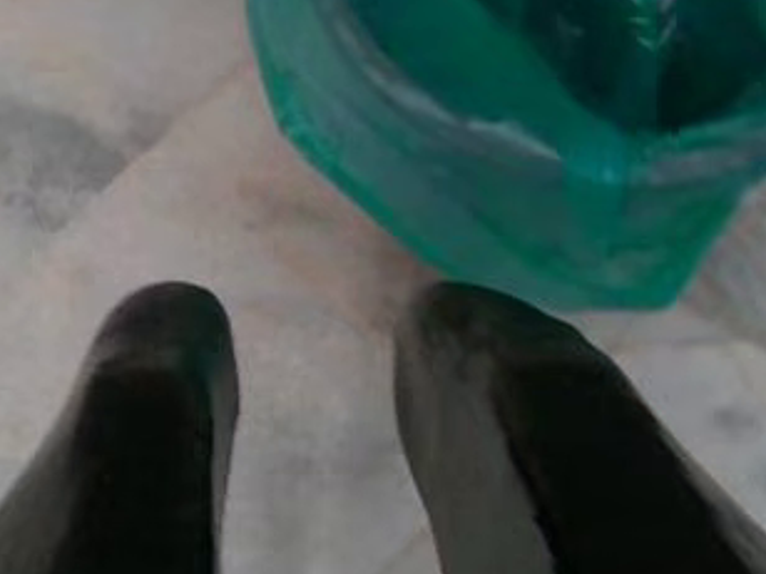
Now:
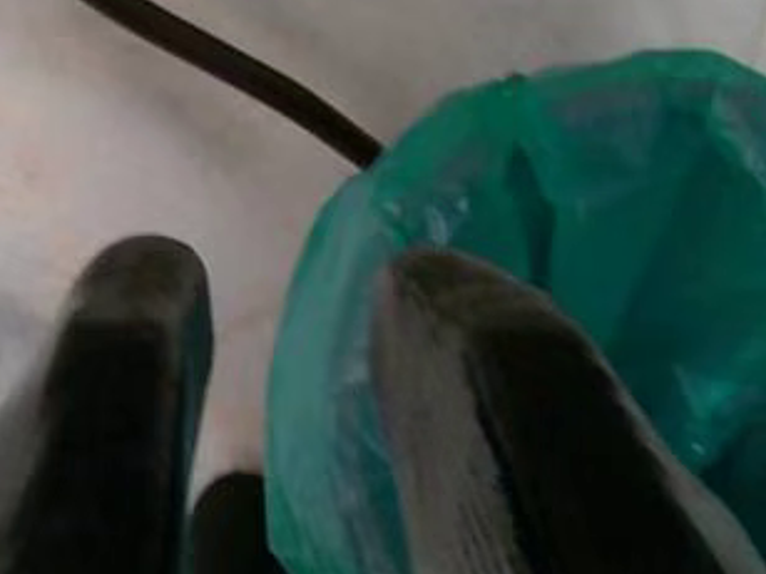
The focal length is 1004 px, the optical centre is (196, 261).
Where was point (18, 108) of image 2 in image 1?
out of view
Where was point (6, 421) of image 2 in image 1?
on the gripper
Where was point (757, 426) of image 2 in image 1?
out of view
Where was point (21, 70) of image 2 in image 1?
out of view
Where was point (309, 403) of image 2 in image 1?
out of view
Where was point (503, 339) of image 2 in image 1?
on the gripper
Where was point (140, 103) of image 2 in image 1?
out of view
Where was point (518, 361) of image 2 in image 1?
on the gripper
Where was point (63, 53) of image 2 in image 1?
out of view
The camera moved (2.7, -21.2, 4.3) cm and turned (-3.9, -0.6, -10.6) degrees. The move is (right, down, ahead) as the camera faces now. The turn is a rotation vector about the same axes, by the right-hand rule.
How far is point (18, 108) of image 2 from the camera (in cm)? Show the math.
Same point in image 1: out of view, so can't triangulate
Estimated depth ≈ 68.9 cm
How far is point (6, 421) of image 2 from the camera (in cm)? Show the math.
Same point in image 1: it moves with the camera, so can't triangulate
Estimated depth ≈ 7.2 cm
